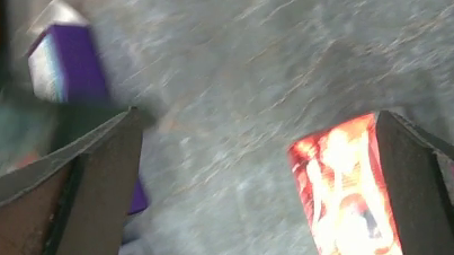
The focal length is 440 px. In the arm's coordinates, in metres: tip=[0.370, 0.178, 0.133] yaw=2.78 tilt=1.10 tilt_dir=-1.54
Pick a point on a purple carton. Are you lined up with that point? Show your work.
Purple carton: pixel (65, 67)
Where the gripper would land if it went straight down: (358, 118)
Error right in the picture ≈ -0.278 m
Error up in the picture ≈ 0.042 m
Picture right, in the arm's axes = (cos(yaw), sin(yaw)) = (cos(2.78), sin(2.78)) = (-0.935, 0.354)
Picture up, in the arm's axes = (-sin(yaw), cos(yaw)) = (-0.354, -0.935)
Move = error right × picture right + error up × picture up = -0.278 × (-0.935, 0.354) + 0.042 × (-0.354, -0.935) = (0.245, -0.138) m
New position = tip + move = (0.370, 0.178) + (0.245, -0.138) = (0.615, 0.040) m
Length of the move = √(0.245² + (-0.138)²) = 0.281 m
Lined up (within 0.02 m)? 0.281 ≥ 0.02, so no
